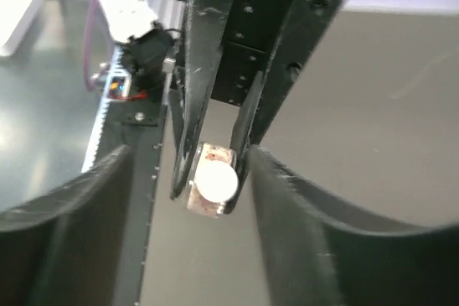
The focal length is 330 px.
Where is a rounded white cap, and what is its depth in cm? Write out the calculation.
Position in the image: (217, 180)
Edges: (194, 181), (237, 181)
Span in the image = 237 − 194 = 43 px
Real span ≈ 2.0 cm
Depth = focal length × real span / span in the image = 330 × 2.0 / 43 = 15.3 cm
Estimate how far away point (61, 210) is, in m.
0.077
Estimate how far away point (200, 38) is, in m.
0.161
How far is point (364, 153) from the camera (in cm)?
57.1
